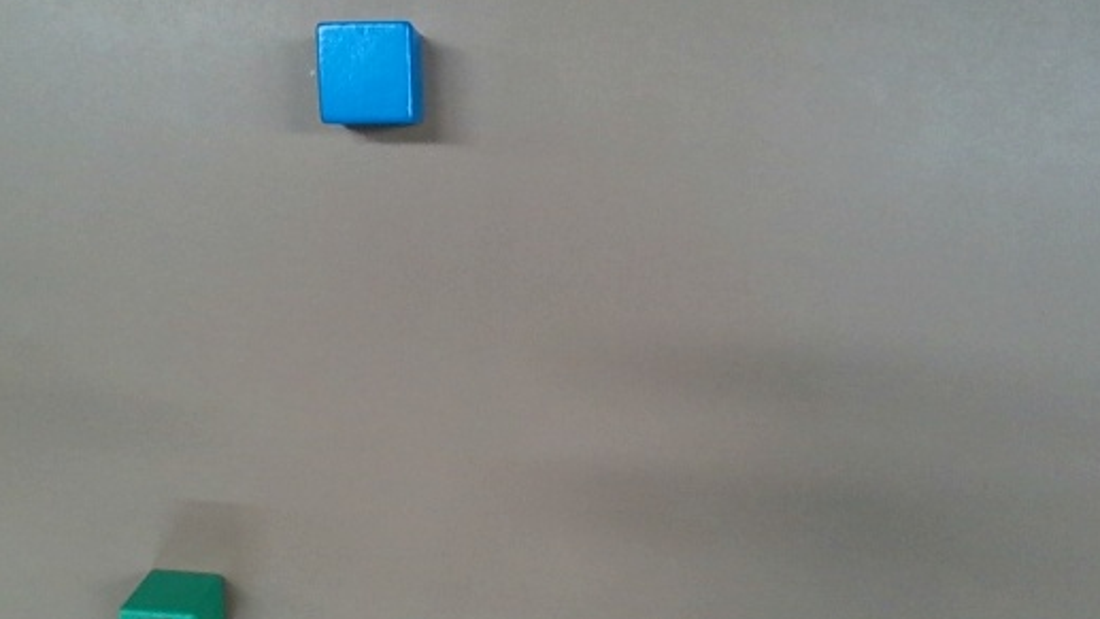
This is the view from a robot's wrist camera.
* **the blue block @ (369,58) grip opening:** 52 mm
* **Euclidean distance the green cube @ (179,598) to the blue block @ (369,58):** 353 mm
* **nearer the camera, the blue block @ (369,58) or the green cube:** the blue block
